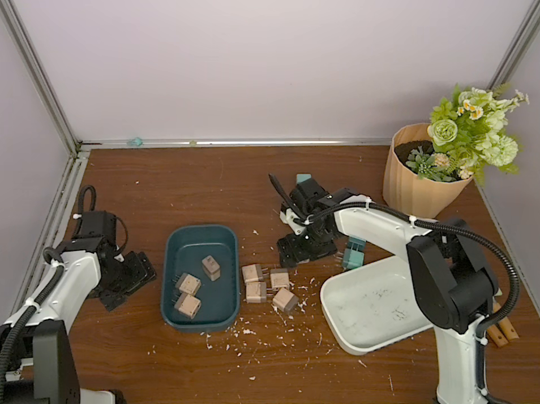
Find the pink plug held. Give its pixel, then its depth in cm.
(188, 282), 91.6 cm
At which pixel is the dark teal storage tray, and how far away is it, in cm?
(187, 247), 99.5 cm
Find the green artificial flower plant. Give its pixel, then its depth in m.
(466, 131), 0.871 m
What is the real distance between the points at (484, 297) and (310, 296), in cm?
42.7
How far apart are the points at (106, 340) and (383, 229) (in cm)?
62.0
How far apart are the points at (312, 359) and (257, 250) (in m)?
0.278
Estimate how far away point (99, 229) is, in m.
0.722
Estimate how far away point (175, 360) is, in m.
0.841
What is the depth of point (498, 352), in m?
0.845
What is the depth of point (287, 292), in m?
0.908
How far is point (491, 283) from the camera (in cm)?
55.3
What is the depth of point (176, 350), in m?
0.854
